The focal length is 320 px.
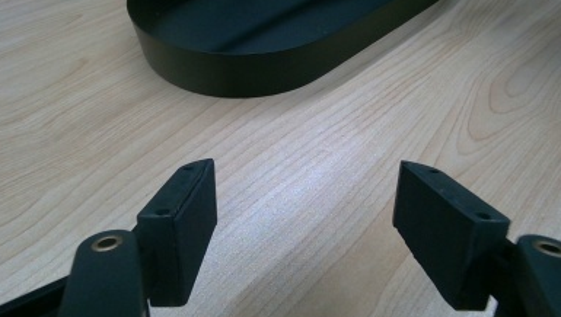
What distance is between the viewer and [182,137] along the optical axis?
0.572 ft

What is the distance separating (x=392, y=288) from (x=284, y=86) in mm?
125

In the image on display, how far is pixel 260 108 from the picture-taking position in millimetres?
189

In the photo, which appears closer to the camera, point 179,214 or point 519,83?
point 179,214

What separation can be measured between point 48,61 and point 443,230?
257 mm

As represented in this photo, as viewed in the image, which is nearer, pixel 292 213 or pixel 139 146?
pixel 292 213

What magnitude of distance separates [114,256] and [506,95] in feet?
0.75

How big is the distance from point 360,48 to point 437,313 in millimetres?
170

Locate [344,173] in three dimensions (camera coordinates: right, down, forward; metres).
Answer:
(0.032, 0.008, 0.161)

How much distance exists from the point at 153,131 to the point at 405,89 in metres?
0.15

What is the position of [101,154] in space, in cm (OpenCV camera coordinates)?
(-9.5, -0.2, 16.6)

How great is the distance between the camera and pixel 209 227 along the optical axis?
9.3 cm

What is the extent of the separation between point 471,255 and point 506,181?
117mm

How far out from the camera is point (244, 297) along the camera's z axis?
12.3 centimetres

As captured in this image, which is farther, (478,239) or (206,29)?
(206,29)

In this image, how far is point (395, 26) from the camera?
0.792ft

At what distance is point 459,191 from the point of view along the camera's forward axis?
0.08 metres

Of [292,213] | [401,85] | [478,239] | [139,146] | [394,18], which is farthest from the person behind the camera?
[394,18]

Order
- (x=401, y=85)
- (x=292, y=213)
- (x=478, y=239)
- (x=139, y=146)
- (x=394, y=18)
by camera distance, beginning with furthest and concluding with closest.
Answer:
(x=394, y=18), (x=401, y=85), (x=139, y=146), (x=292, y=213), (x=478, y=239)

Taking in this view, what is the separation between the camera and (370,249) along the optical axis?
0.448ft

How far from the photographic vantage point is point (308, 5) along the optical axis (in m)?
0.26

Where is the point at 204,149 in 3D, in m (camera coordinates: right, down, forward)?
(-0.041, -0.005, 0.170)

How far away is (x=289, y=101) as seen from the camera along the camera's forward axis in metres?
0.19
